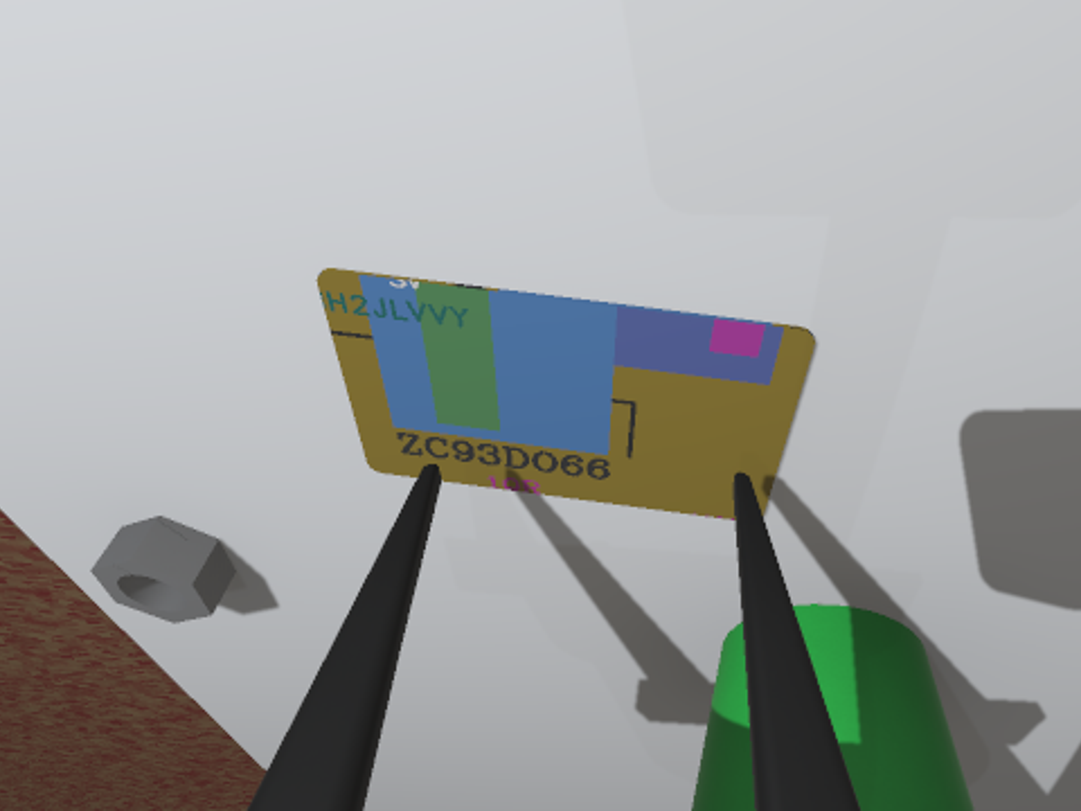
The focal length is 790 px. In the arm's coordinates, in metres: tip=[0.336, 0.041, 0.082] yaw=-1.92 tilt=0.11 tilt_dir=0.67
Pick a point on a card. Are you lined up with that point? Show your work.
Card: at (564, 390)
Spot straight below the gripper: (596, 427)
Error right in the image ≈ -0.006 m
Error up in the image ≈ 0.008 m
Image right, in the arm's axes = (cos(yaw), sin(yaw)) = (cos(-1.92), sin(-1.92)) = (-0.342, -0.940)
Image up, in the arm's axes = (-sin(yaw), cos(yaw)) = (0.940, -0.342)
Move = error right × image right + error up × image up = -0.006 × (-0.342, -0.940) + 0.008 × (0.940, -0.342) = (0.010, 0.003) m
New position = tip + move = (0.336, 0.041) + (0.010, 0.003) = (0.346, 0.044) m
Distance to move = √(0.010² + 0.003²) = 0.010 m
Lined up (within 0.02 m)? 0.010 < 0.02, so yes
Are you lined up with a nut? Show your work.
Nut: at (167, 562)
Spot straight below the gripper: (596, 427)
Error right in the image ≈ -0.104 m
Error up in the image ≈ -0.053 m
Image right, in the arm's axes = (cos(yaw), sin(yaw)) = (cos(-1.92), sin(-1.92)) = (-0.342, -0.940)
Image up, in the arm's axes = (-sin(yaw), cos(yaw)) = (0.940, -0.342)
Move = error right × image right + error up × image up = -0.104 × (-0.342, -0.940) + (-0.053) × (0.940, -0.342) = (-0.014, 0.116) m
New position = tip + move = (0.336, 0.041) + (-0.014, 0.116) = (0.322, 0.157) m
Distance to move = √((-0.014)² + 0.116²) = 0.117 m
Lined up (within 0.02 m)? 0.117 ≥ 0.02, so no
